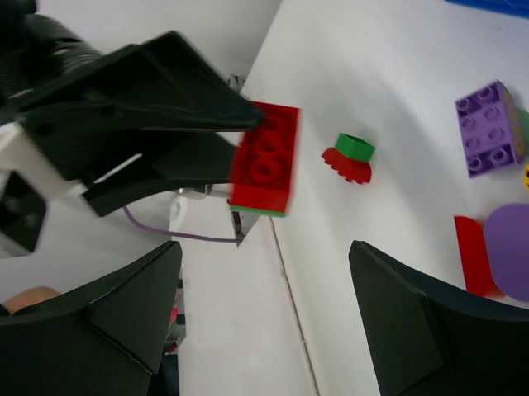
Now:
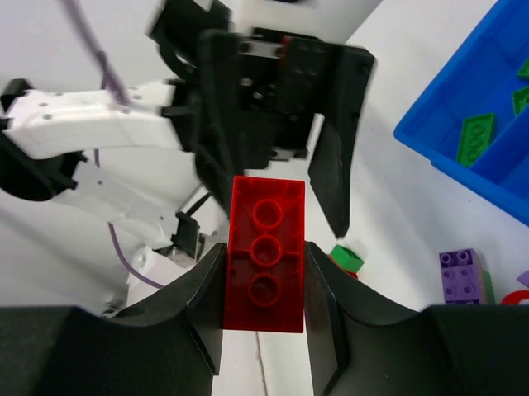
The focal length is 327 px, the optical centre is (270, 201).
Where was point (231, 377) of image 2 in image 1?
[262, 298]
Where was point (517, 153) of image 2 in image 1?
out of view
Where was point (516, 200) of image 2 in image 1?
out of view
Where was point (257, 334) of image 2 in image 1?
[280, 251]
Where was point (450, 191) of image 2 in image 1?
[471, 26]
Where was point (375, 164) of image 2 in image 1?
[377, 29]
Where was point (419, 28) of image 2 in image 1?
out of view
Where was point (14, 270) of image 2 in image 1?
[69, 236]
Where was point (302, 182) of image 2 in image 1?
moved
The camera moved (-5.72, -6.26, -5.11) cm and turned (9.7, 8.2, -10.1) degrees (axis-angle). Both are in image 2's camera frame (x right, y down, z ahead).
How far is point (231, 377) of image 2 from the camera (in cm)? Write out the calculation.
Same point in image 1: (262, 298)
Lens distortion: small
With the camera's turn undone = (262, 298) rotated by (-9.7, -8.2, 10.1) degrees = (189, 357)
Disparity in x = 189 - 231 = -42 px
Pixels from centre = 189 - 270 = -81 px
Depth = (focal length * move right - pixels from centre * move ahead) / disparity = (327 * (-5.72) - (-81) * (-5.11)) / (-42) = (-1870.44 - 413.91) / (-42) = -2284.35 / (-42) = 54.4 cm
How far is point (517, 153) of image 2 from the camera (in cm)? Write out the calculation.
Same point in image 1: out of view, so can't triangulate
Depth by eye ≈ 31.7 cm
